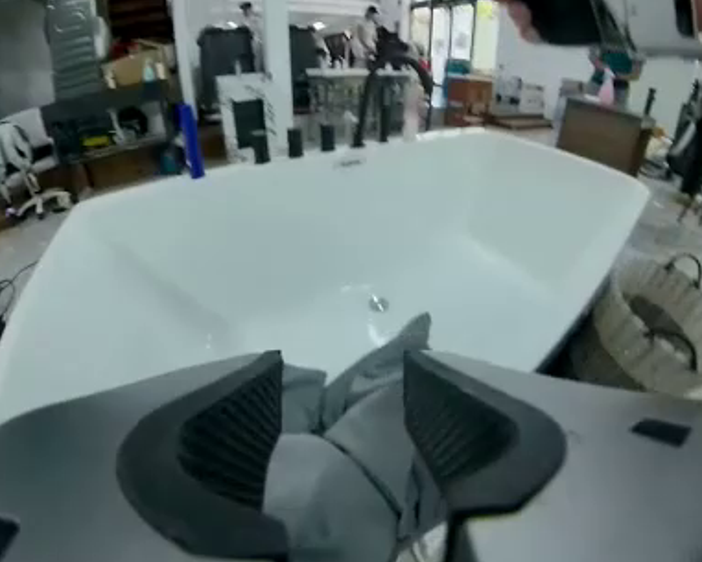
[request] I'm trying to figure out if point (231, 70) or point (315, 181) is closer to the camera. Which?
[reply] Point (315, 181)
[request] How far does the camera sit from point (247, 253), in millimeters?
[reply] 750mm
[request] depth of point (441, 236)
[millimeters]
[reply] 1167mm
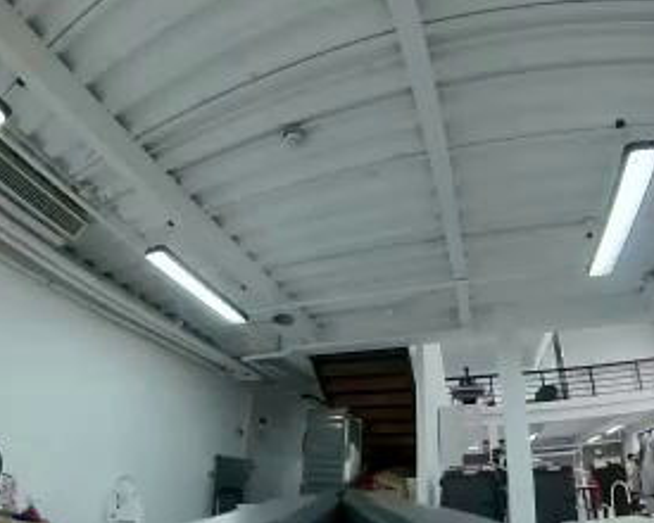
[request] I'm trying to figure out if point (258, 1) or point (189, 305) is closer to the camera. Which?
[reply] Point (258, 1)
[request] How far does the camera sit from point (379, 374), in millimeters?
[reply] 4537mm
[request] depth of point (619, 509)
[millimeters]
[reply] 2154mm
